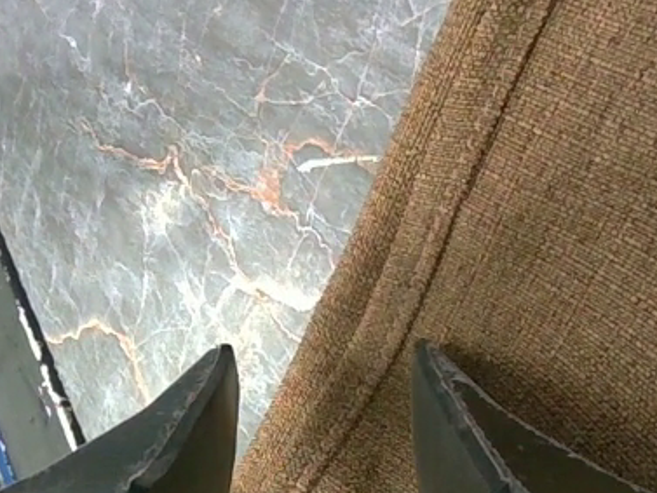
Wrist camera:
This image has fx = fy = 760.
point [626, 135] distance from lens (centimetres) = 12.4
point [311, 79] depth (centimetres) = 18.3
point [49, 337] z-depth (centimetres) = 29.0
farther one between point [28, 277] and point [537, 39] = point [28, 277]
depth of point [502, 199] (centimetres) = 14.1
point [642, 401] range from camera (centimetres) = 12.3
